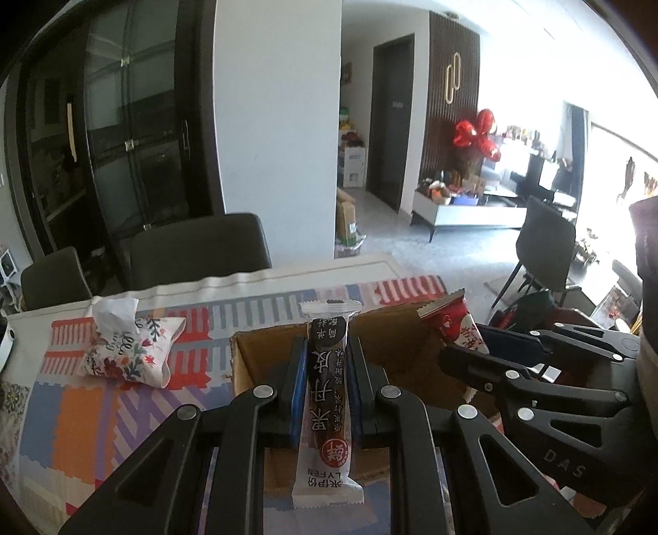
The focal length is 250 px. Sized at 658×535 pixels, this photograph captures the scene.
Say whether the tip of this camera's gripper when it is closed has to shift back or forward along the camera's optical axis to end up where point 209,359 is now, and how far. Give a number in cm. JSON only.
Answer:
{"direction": "forward", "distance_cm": 23.5}

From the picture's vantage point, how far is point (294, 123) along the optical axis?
1025mm

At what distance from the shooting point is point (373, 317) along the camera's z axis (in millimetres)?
247

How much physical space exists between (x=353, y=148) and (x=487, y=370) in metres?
3.510

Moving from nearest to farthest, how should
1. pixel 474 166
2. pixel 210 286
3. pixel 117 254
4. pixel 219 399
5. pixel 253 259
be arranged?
pixel 219 399, pixel 210 286, pixel 253 259, pixel 117 254, pixel 474 166

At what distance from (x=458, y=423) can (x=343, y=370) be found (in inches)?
2.20

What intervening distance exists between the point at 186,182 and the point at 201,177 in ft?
0.289

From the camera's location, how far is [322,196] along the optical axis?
1.304 metres

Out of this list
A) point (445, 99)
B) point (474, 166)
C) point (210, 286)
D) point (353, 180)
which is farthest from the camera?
point (353, 180)

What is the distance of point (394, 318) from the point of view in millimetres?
256

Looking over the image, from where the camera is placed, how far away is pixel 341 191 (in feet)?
4.940

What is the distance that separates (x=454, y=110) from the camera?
1784mm

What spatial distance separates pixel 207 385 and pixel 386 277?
1.366 feet

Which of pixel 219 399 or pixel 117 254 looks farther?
pixel 117 254

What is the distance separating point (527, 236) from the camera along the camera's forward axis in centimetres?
107.8

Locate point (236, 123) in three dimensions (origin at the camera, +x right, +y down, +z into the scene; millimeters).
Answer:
(-406, -713, 942)

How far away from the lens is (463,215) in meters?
2.101

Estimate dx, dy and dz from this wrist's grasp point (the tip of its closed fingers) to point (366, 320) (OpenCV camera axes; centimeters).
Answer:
(4.0, 0.6, 11.7)

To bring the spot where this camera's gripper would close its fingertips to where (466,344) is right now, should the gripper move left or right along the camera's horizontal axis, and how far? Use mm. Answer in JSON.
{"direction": "right", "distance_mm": 78}

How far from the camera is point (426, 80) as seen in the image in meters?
1.619

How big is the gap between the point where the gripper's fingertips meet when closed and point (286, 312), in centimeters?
32.6

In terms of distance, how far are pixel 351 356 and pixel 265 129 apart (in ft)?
3.919

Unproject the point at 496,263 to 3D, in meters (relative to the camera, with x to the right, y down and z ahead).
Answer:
(1.613, -0.157, 1.989)

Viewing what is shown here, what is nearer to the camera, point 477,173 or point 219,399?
point 219,399

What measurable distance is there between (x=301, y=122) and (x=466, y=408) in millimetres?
1256

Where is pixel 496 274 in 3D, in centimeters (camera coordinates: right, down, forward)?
(150.4, -4.9, 185.7)

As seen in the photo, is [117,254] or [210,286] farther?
[117,254]
